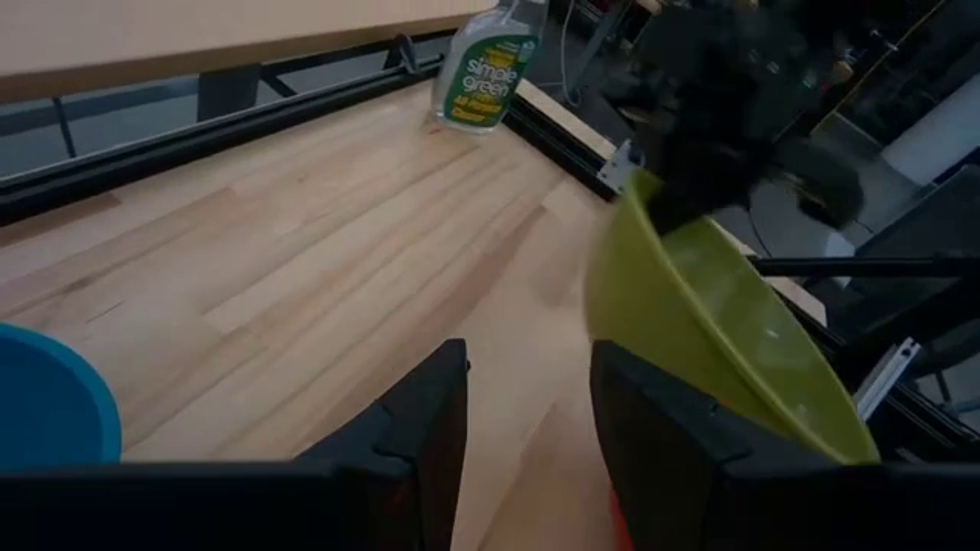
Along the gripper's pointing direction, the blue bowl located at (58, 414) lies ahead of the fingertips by 112 mm.
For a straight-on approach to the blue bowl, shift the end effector 229 mm to the left and 92 mm down.
